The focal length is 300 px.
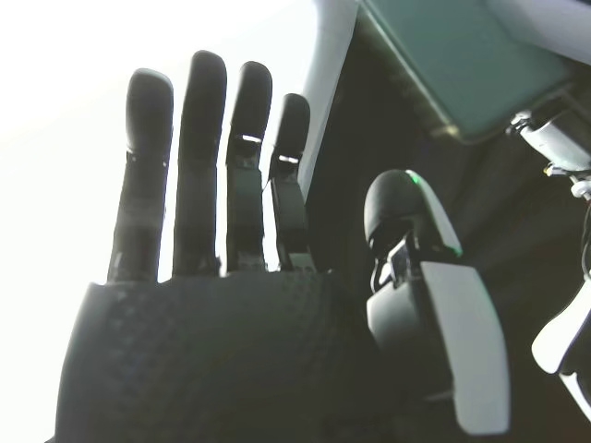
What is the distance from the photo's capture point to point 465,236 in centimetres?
66.1

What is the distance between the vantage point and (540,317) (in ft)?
2.324
